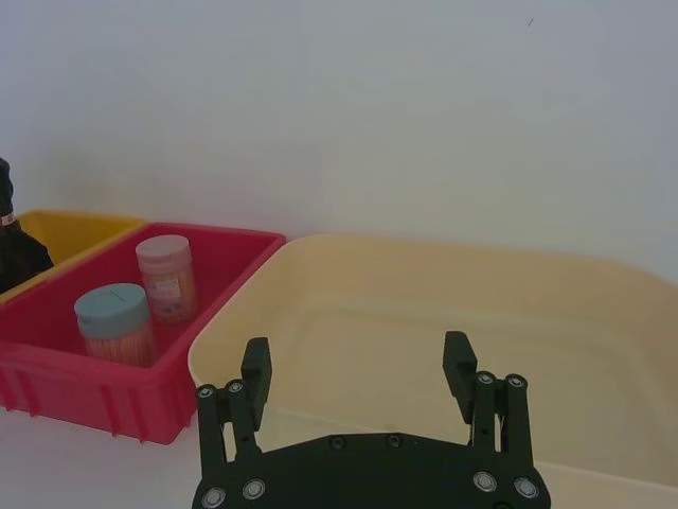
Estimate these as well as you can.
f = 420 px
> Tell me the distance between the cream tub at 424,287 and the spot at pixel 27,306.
roughly 36.1 cm
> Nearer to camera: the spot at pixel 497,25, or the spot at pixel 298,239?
the spot at pixel 497,25
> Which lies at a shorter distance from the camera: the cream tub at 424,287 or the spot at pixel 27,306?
the spot at pixel 27,306
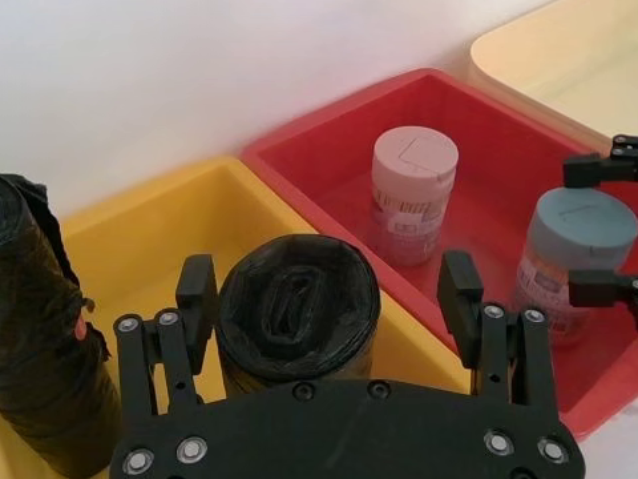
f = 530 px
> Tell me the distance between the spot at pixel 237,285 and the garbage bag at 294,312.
roughly 1.8 cm
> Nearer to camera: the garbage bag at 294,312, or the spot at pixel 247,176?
the garbage bag at 294,312
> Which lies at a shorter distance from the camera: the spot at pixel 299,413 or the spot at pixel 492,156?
the spot at pixel 299,413
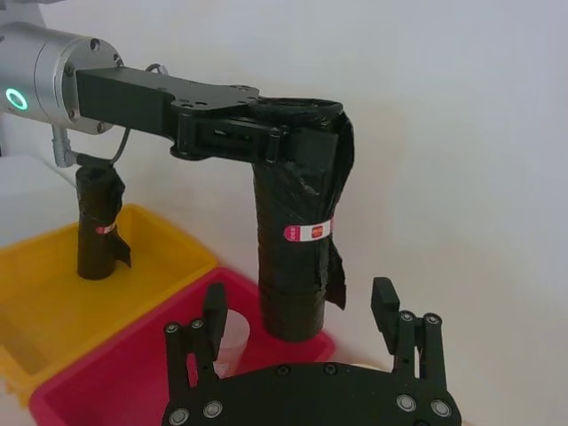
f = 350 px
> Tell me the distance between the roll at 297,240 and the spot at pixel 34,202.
roughly 53.9 cm
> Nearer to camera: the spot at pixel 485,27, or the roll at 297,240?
the roll at 297,240
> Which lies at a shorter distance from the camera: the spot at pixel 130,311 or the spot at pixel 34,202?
the spot at pixel 130,311
